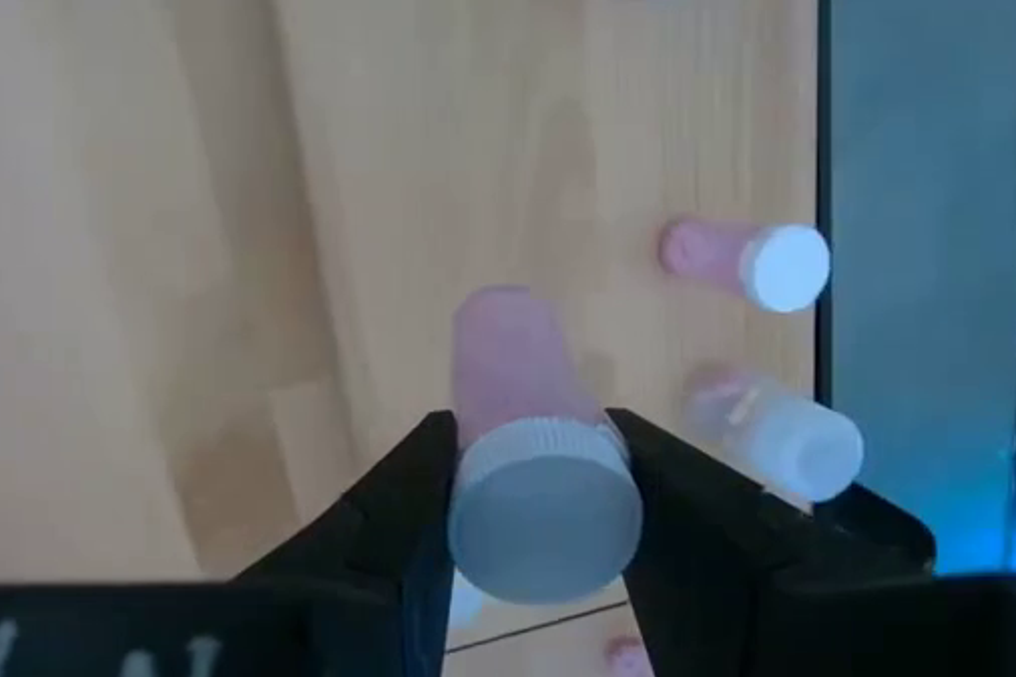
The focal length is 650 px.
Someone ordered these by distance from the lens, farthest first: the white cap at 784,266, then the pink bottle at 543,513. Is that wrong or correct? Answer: Correct
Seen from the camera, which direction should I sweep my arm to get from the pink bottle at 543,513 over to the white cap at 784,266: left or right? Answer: Right
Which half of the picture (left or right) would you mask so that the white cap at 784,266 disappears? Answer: Right
